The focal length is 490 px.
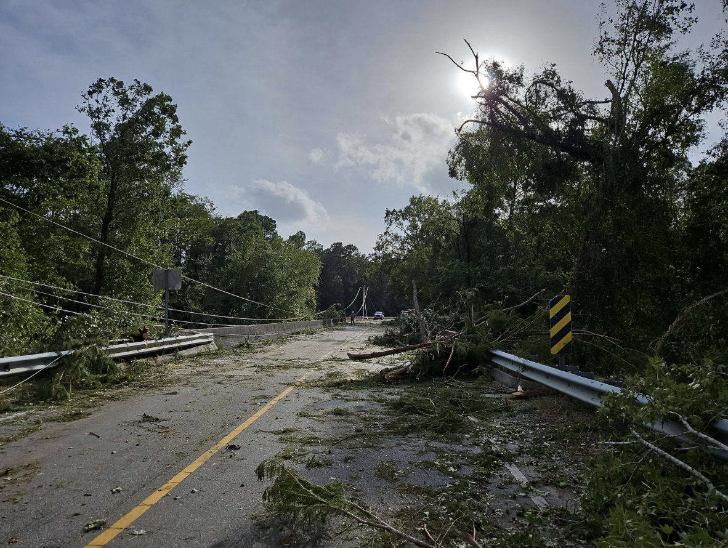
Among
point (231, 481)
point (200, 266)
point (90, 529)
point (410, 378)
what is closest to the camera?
point (90, 529)

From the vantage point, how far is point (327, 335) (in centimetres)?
3650

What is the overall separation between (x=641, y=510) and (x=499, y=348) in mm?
9562

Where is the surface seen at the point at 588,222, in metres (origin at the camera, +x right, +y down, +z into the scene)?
(7.91, -1.81, 17.31)

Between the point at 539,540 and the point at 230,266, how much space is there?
5020cm

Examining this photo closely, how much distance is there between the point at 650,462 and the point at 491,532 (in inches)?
57.0

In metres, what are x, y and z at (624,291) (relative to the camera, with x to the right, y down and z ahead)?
(8.84, 0.60, 16.70)

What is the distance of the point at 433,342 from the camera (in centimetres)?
1230

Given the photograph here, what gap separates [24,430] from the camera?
6789 mm

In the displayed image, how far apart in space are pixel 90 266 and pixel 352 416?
20.0 meters

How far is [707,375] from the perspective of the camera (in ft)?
13.9

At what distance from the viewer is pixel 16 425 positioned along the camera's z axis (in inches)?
277

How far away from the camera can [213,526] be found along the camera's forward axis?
147 inches

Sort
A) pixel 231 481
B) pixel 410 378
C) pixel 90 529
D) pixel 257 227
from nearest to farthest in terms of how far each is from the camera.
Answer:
pixel 90 529, pixel 231 481, pixel 410 378, pixel 257 227

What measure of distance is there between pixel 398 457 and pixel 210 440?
2.43 metres

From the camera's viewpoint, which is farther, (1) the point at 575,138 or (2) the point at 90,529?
(1) the point at 575,138

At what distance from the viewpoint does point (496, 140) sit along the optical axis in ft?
62.2

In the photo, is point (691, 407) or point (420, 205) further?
point (420, 205)

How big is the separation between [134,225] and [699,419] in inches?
970

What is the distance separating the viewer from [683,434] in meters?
3.88

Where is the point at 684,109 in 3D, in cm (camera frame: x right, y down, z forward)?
(1047, -538, 1605)

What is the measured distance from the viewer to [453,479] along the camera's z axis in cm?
495

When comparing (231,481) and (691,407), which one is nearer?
(691,407)
